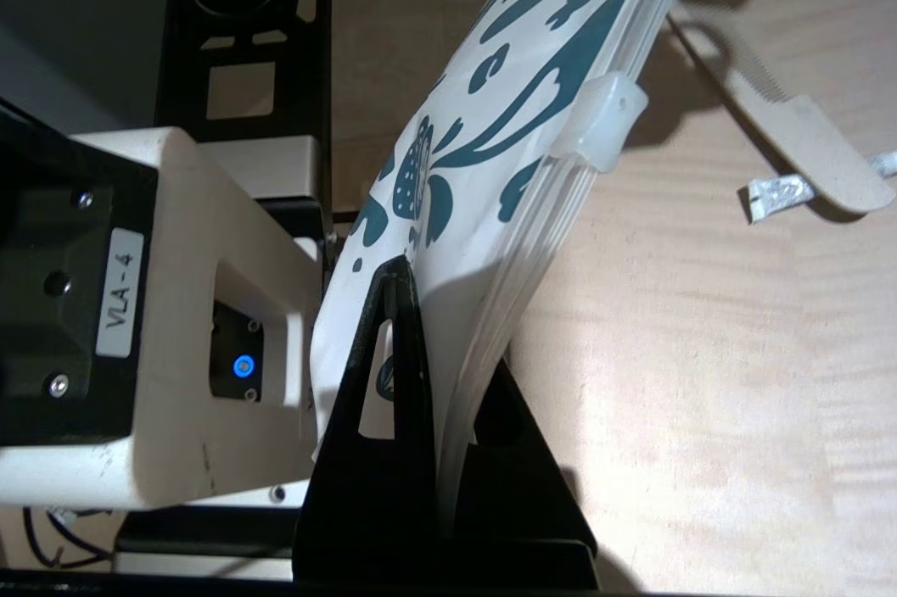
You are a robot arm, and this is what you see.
Camera-to-zip slider range? Measure in millimetres. Answer in a sentence. -> In camera coordinates, the zip slider has a depth of 68 mm.
Tell me the actual length of the zip slider. Measure in millimetres. Answer in a sentence. -> The longest side of the zip slider is approximately 12 mm.
